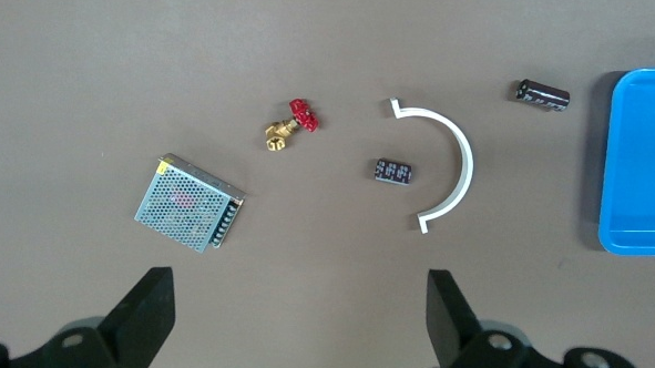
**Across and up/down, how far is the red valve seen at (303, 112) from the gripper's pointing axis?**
Left: 23 mm; up: 50 mm.

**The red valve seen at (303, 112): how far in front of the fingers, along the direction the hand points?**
Approximately 427 mm.

